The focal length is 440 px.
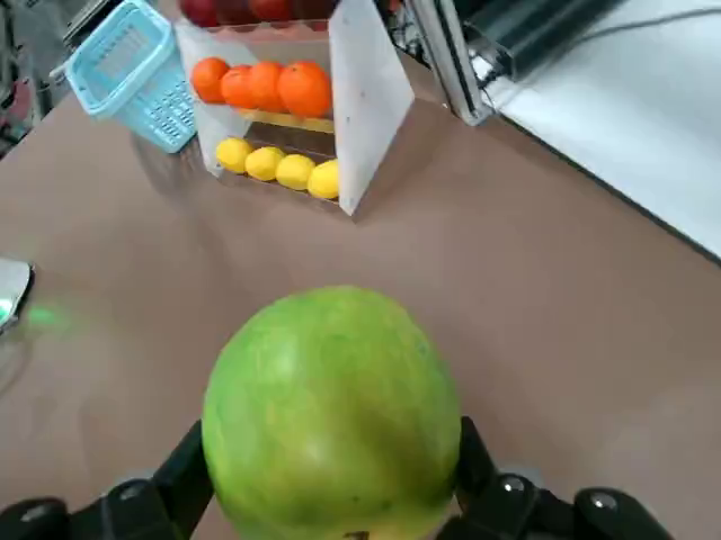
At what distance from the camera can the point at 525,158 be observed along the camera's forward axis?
0.59 metres

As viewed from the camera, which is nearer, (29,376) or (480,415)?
(480,415)

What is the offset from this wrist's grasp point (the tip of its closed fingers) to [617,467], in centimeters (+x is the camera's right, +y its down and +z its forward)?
(25.3, 13.2, 25.7)

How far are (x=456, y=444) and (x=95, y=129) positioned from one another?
1.36 meters

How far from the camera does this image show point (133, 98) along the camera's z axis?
0.82 m

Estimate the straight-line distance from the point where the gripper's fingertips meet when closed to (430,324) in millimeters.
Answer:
406

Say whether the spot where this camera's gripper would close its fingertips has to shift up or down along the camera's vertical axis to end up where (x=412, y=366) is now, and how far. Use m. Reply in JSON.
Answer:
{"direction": "up", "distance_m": 0.029}

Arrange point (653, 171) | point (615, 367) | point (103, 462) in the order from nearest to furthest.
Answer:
point (615, 367) < point (653, 171) < point (103, 462)

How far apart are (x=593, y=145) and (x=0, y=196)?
59.94 inches

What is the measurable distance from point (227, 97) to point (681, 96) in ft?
2.11

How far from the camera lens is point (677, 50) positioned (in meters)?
0.56

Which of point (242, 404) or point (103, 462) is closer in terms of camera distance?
point (242, 404)

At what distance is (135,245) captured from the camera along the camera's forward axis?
882mm

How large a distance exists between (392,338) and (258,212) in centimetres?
68.5

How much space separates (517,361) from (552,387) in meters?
0.04

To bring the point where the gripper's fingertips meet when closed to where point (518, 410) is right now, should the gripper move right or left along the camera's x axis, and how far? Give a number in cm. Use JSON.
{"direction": "right", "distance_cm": 17.7}

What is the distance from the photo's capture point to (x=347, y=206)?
659mm

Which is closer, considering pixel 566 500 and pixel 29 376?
pixel 566 500

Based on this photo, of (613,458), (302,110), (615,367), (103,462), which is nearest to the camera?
(613,458)

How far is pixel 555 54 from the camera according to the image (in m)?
0.63

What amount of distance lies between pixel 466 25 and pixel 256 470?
73.3 centimetres

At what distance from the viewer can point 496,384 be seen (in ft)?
1.60

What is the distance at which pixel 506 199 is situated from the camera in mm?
575

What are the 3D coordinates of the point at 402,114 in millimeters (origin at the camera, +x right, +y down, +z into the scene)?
(66, -254, 701)

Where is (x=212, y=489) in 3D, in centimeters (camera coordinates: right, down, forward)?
(-4.6, 6.7, 13.4)

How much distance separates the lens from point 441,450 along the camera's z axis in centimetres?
11.3

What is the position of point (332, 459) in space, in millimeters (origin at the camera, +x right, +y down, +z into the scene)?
(-7, 44, 102)
